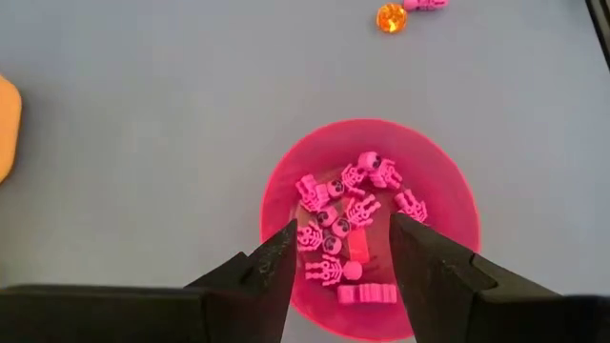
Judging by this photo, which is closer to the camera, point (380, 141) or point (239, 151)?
point (380, 141)

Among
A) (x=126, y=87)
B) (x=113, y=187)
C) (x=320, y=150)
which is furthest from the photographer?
(x=126, y=87)

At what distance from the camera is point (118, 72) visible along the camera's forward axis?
0.237 m

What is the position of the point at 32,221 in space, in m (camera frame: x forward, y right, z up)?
(0.206, -0.186, -0.032)

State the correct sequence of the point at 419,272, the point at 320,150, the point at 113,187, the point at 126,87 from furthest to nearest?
the point at 126,87 → the point at 113,187 → the point at 320,150 → the point at 419,272

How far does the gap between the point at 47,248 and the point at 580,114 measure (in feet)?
1.309

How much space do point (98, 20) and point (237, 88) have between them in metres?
0.132

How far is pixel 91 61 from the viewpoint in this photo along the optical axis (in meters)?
0.239

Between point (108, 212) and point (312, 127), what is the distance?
15.3cm

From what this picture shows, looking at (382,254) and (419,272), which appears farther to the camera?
(382,254)

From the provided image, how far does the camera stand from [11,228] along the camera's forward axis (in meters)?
0.204

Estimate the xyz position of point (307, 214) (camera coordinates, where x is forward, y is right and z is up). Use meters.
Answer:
(0.204, 0.000, -0.027)

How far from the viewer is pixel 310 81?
0.239m

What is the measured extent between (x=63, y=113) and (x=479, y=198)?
1.020ft

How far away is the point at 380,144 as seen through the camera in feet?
0.638

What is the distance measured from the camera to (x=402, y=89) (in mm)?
239

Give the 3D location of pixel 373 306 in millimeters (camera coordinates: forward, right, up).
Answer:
(184, 39, -79)

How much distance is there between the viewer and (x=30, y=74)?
0.770 feet

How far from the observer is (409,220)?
0.097 m

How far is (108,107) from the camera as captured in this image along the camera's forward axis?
0.229 metres

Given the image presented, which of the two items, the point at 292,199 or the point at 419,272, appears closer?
the point at 419,272

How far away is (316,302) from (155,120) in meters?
0.171

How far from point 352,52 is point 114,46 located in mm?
189
